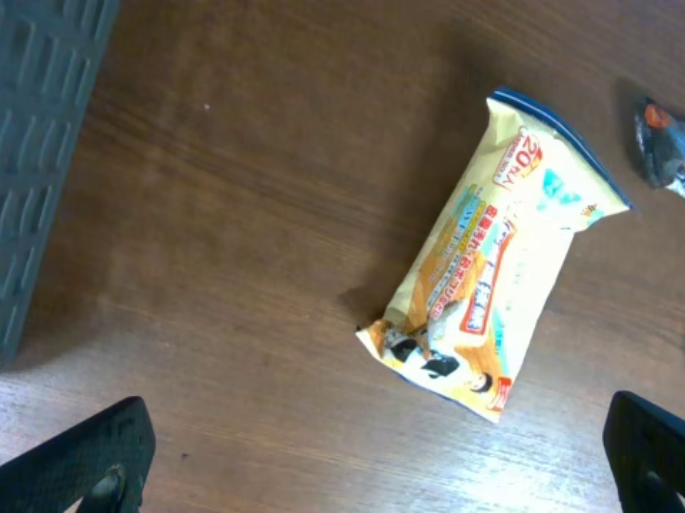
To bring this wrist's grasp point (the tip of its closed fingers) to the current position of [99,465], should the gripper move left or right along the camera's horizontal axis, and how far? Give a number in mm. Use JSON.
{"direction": "left", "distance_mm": 48}

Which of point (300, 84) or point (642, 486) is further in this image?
point (300, 84)

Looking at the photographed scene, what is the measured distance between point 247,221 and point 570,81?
25.6 centimetres

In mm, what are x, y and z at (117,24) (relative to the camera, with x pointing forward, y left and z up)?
(302, 140, 146)

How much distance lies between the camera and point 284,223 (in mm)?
329

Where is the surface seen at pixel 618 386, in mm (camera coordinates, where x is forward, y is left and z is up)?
(371, -234, -111)

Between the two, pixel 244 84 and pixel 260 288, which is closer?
pixel 244 84

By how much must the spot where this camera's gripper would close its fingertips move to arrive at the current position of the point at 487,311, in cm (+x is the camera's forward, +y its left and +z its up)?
(21.5, -9.2, -0.4)

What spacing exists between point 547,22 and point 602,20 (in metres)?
0.044

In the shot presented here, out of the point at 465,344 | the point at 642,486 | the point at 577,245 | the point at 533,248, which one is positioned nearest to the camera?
the point at 642,486

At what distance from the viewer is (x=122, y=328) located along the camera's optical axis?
0.331 meters

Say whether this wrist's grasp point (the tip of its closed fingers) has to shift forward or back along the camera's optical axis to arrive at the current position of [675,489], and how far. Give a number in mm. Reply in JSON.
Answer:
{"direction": "back", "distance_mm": 25}

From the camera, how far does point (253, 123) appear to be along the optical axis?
0.317 metres

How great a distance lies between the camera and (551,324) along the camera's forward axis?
0.357 meters

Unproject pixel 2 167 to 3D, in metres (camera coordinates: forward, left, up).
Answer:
(0.216, 0.149, 0.039)

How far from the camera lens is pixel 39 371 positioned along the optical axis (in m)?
0.331

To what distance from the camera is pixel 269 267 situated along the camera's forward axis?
1.091 ft

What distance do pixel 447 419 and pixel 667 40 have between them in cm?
33.9

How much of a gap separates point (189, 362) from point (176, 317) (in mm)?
34

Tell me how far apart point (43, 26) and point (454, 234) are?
23.4 centimetres

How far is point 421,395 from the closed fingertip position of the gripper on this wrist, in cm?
27.8

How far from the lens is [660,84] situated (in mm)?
334

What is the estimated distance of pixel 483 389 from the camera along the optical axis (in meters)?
0.317

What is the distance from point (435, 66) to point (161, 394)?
30.3 centimetres

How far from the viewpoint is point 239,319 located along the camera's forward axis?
337mm

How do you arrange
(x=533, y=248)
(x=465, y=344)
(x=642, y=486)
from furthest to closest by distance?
1. (x=533, y=248)
2. (x=465, y=344)
3. (x=642, y=486)

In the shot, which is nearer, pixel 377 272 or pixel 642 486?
pixel 642 486
